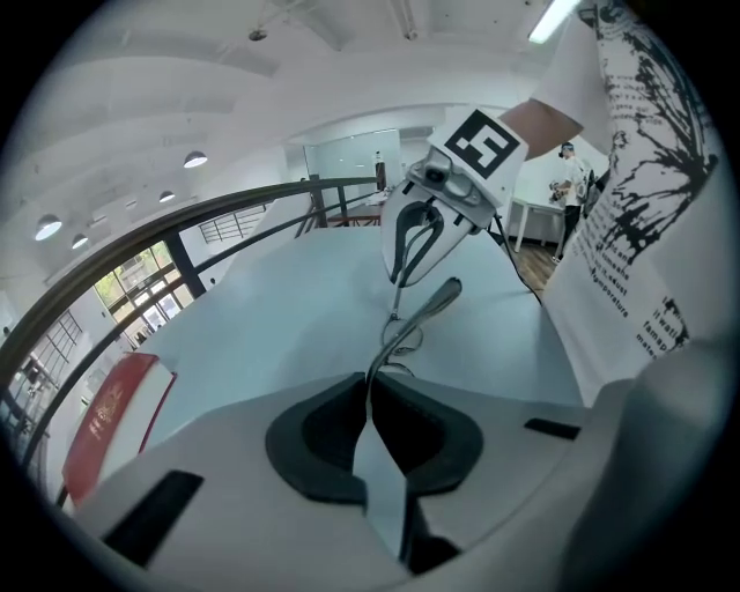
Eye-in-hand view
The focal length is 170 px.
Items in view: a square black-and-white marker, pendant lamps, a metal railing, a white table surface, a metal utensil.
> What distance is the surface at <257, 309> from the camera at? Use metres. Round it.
It's roughly 0.32m from the lens.
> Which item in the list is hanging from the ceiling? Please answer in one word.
Lamps
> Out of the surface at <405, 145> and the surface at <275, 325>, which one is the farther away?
The surface at <405, 145> is farther.
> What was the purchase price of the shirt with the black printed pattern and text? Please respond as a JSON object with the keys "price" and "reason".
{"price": null, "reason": "The purchase price cannot be determined from the photo."}
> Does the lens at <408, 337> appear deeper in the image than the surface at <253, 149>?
No
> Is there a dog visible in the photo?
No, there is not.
